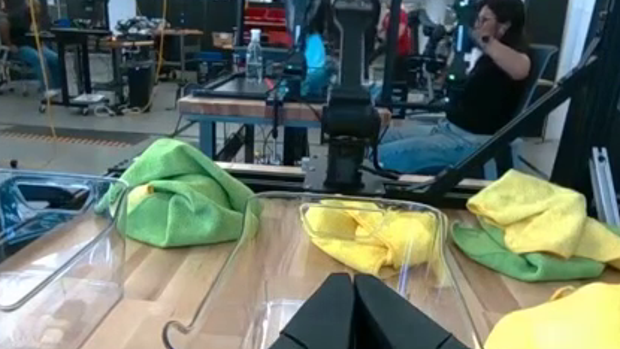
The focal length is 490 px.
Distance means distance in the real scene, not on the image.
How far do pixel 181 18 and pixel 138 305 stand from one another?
4418 mm

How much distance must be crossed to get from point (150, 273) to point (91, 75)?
4.775 m

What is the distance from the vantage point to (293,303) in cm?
45.5

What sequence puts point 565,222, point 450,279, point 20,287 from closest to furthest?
point 20,287, point 450,279, point 565,222

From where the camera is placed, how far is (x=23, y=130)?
404.6 centimetres

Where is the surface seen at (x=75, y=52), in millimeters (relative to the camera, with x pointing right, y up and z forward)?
(-2125, 1096, 4476)

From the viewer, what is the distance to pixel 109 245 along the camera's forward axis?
1.819 ft

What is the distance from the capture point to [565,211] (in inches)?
23.68

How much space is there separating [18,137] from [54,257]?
152.39 inches

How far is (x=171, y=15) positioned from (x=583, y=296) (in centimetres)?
461.2

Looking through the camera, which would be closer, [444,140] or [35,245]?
[35,245]

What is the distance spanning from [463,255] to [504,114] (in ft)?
5.517

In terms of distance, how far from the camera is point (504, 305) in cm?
47.0

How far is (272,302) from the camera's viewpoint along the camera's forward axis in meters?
0.454

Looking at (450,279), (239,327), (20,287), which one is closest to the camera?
(239,327)

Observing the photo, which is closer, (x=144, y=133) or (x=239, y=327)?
(x=239, y=327)

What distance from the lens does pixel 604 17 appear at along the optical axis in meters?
0.669

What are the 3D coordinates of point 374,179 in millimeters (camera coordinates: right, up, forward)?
(104, -10, 787)

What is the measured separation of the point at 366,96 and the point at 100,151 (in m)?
3.317

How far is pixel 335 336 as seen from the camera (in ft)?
0.236

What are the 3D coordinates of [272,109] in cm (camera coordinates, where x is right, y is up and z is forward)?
(-13.3, 22.8, 175.1)

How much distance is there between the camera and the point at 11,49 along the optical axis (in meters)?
4.203

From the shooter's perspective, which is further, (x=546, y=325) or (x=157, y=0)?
(x=157, y=0)
